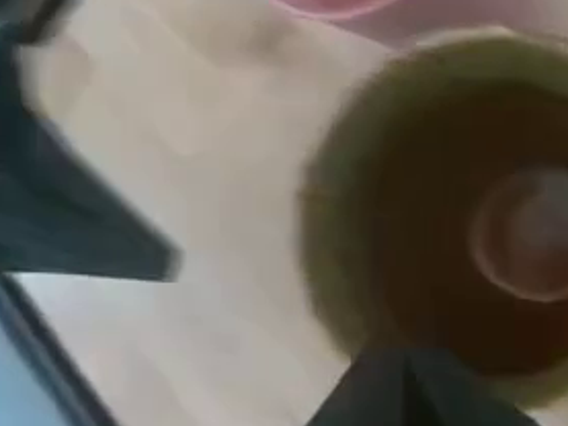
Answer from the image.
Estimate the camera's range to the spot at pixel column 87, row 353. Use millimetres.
Roughly 401 mm.

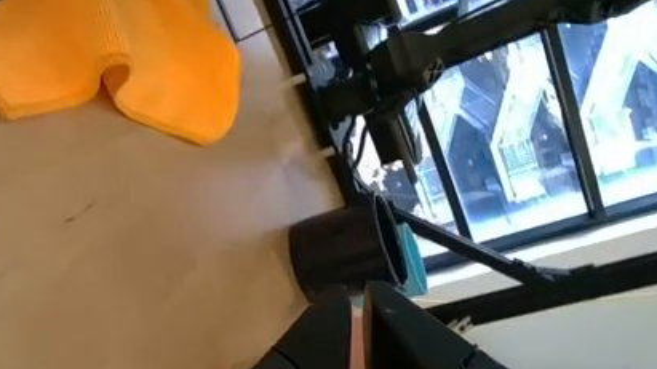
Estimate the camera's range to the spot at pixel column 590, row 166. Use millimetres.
Roughly 3142 mm.

